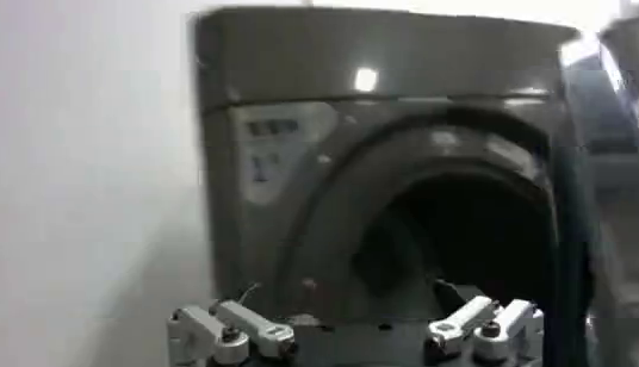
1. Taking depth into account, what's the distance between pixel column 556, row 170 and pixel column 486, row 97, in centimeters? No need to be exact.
~15 centimeters
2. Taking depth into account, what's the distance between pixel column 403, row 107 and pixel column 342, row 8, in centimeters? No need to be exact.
~15 centimeters
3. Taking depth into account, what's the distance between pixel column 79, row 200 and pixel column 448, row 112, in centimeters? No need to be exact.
~89 centimeters
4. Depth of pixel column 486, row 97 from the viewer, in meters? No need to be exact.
Maybe 0.57 meters.
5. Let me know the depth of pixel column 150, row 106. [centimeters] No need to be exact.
Around 108 centimeters.
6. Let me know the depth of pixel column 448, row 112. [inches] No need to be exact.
The depth is 21 inches.
